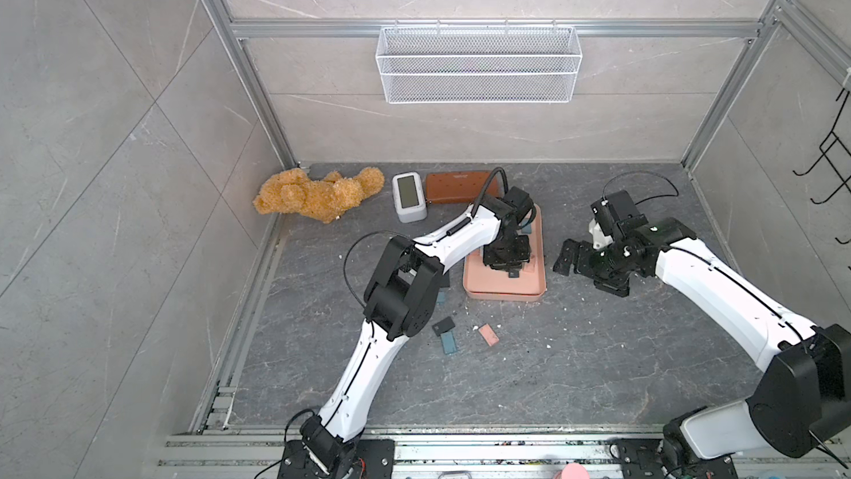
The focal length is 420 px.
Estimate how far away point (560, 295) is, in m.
0.97
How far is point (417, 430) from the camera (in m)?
0.81
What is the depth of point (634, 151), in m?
1.24
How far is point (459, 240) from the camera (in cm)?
67.1
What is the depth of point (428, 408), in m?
0.81
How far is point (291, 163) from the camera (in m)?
1.23
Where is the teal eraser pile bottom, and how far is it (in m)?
(449, 345), 0.887 m
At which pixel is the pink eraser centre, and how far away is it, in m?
(491, 337), 0.897 m
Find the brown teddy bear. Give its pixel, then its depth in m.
(327, 199), 1.008 m
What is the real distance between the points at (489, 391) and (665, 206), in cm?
68.9
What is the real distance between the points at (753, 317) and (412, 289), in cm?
42.3
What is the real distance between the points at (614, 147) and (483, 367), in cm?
73.4
